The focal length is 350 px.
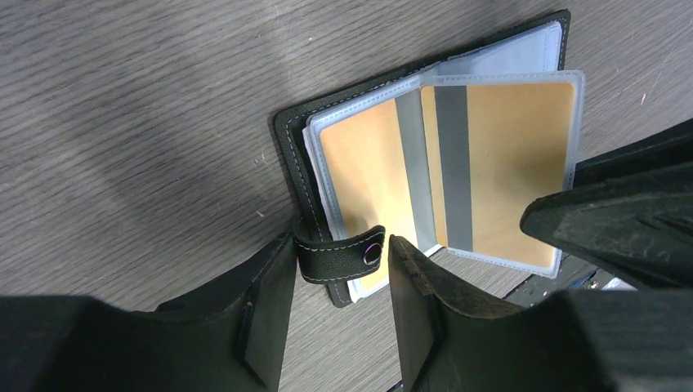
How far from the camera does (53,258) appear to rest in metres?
0.110

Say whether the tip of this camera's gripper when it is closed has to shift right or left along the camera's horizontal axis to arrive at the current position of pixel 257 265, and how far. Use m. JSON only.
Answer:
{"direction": "left", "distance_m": 0.023}

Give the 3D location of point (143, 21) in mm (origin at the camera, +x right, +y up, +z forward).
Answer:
(-57, 49, 98)

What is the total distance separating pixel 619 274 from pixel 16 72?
18.9cm

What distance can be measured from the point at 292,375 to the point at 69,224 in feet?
0.432

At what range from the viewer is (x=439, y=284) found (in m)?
0.089

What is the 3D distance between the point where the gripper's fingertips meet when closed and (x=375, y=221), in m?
0.020

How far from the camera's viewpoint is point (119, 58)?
3.87 inches

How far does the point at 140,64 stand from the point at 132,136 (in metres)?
0.022

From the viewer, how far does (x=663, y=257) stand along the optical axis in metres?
0.111

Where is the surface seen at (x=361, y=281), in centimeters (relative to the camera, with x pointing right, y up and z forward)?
(0.7, -4.0, 16.5)

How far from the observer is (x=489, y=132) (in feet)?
0.439

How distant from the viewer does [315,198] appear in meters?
0.141

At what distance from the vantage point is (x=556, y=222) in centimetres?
12.2

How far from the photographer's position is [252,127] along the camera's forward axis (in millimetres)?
125

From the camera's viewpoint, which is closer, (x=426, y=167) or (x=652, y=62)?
(x=426, y=167)

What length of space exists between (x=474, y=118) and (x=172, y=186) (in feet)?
0.370

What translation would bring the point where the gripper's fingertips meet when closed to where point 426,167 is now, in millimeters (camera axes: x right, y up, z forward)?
(40, 32, 12)

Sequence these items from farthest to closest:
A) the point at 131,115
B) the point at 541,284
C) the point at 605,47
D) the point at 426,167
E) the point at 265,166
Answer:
the point at 541,284 > the point at 605,47 > the point at 426,167 > the point at 265,166 > the point at 131,115

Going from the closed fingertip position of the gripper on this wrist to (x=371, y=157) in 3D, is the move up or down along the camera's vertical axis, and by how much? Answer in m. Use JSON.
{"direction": "up", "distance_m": 0.035}

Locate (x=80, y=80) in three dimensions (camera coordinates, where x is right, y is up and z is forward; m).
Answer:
(-0.073, 0.032, 0.096)

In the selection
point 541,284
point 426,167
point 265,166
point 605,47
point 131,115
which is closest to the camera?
point 131,115

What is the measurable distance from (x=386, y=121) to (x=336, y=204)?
0.130 ft

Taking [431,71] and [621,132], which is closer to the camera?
[431,71]

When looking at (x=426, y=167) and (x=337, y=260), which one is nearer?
(x=337, y=260)

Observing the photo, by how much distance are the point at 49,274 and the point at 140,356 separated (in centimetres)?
9.7

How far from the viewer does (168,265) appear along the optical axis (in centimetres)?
13.0
